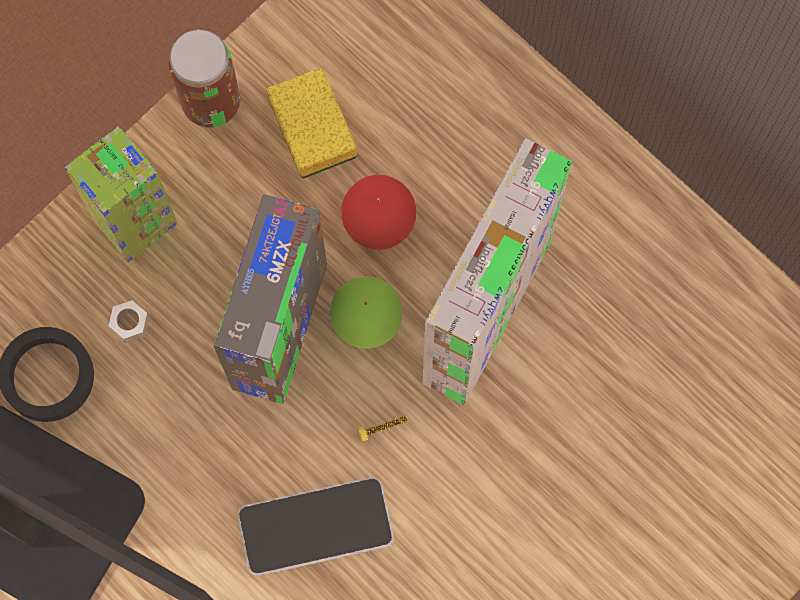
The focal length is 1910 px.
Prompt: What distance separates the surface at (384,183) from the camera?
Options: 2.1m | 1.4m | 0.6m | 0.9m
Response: 2.1m

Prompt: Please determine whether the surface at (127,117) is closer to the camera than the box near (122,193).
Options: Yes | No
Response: No

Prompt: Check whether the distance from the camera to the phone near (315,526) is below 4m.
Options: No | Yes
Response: Yes

